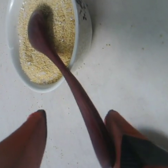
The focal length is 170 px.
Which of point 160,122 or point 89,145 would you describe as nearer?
point 160,122

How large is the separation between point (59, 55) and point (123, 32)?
0.07m

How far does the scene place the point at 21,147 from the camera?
0.237 ft

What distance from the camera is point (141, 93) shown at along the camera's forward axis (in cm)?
16.7

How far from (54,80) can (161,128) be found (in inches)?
4.33

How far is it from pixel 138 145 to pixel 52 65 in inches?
4.78

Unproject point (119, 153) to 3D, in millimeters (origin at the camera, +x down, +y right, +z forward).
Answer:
(36, 18, 93)

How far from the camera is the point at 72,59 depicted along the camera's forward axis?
145mm

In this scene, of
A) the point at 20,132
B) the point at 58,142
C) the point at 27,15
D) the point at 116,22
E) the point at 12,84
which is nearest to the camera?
the point at 20,132

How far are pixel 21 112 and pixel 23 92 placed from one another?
0.04 m

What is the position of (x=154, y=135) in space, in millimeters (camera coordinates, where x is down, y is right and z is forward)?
(47, 64, 166)

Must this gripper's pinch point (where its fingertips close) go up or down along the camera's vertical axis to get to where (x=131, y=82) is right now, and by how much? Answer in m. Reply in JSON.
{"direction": "up", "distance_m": 0.028}

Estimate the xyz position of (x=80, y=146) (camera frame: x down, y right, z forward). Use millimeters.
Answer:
(83, -5, 233)

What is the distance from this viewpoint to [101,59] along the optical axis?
7.48 inches

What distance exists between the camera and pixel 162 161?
66 millimetres

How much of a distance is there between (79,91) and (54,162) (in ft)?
0.68

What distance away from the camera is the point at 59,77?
0.17 meters

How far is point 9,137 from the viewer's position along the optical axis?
80 mm

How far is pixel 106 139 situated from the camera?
0.10 meters

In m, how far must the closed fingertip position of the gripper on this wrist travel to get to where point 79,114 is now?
0.10

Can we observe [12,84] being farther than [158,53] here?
Yes

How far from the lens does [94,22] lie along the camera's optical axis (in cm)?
18.8

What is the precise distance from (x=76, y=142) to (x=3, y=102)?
218 mm

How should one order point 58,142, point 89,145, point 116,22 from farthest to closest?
point 58,142, point 89,145, point 116,22

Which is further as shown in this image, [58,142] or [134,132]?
[58,142]

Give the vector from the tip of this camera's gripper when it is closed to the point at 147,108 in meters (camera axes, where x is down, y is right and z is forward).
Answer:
(-0.004, 0.063, 0.045)

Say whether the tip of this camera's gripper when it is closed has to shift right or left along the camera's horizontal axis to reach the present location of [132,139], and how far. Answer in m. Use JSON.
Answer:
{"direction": "right", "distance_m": 0.027}
